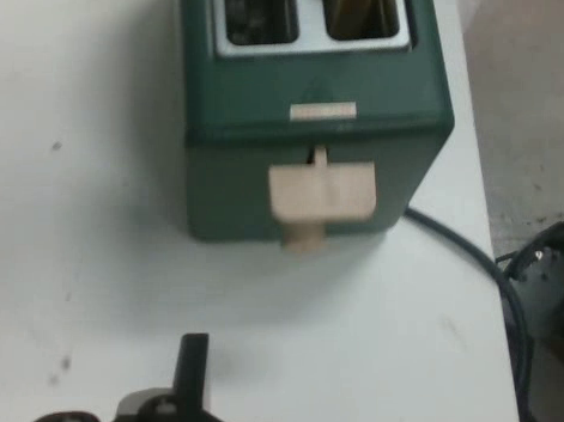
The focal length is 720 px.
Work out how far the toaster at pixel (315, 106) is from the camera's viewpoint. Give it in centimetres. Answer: 35.1 cm
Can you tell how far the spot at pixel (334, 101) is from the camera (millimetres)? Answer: 353 mm
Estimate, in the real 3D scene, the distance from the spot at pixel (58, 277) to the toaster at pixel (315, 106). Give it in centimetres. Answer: 22.4 cm
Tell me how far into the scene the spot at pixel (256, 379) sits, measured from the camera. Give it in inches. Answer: 18.0 in
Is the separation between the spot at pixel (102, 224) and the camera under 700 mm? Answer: Yes
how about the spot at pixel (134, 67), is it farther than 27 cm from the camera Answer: Yes
